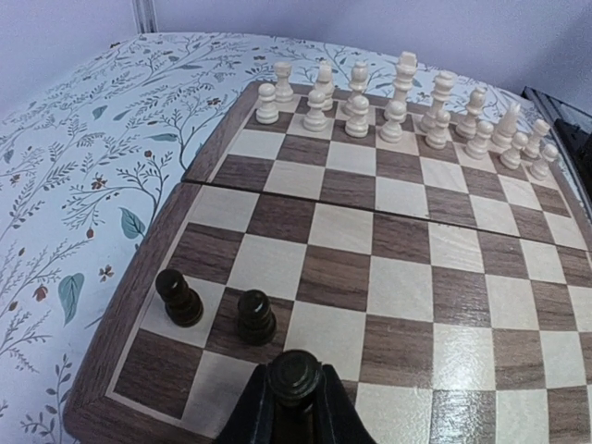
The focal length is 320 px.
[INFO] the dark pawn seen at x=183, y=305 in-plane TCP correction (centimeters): 4.2 to the left; 0.9 up
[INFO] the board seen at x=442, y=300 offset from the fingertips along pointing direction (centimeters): 3.8
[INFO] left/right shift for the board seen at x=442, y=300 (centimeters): 6.7 to the right
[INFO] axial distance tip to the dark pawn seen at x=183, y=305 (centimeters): 2.3
